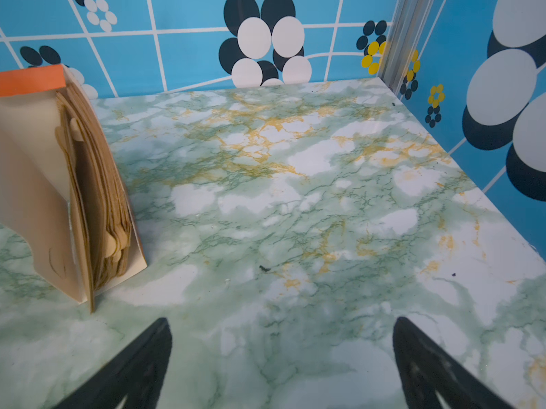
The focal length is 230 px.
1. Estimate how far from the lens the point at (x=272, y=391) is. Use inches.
Looks like 5.7 in.
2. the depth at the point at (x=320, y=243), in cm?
It's roughly 20.5 cm from the lens.
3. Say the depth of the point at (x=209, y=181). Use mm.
About 255 mm from the camera.
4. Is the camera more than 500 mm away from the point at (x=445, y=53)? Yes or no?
No
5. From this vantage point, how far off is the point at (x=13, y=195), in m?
Looks like 0.154 m.
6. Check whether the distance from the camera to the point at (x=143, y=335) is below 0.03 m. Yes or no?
No
